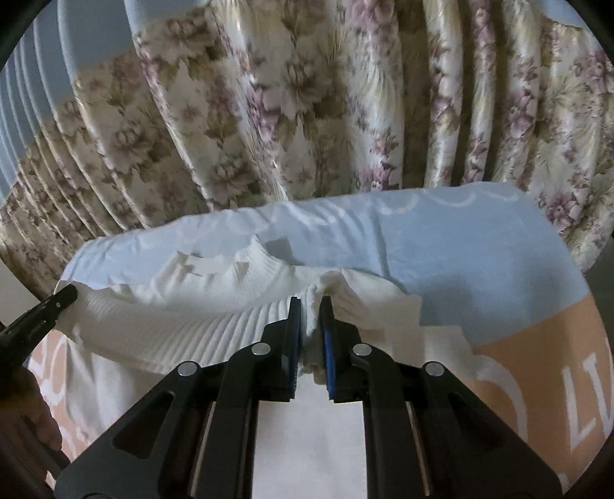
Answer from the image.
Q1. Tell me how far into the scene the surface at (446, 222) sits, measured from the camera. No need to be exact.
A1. 27 cm

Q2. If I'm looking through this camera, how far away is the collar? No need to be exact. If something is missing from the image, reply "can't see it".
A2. 29 cm

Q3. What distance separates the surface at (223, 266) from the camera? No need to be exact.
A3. 28 cm

